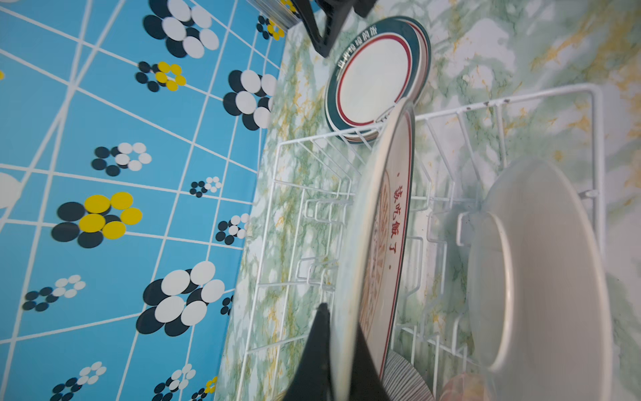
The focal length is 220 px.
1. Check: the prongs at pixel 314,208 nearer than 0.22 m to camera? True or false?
False.
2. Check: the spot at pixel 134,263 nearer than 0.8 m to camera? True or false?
True.
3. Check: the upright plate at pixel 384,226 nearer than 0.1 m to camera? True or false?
False.
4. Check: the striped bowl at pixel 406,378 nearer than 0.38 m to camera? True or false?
True.
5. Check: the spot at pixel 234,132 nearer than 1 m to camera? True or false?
True.
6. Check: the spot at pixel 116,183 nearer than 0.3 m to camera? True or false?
False.
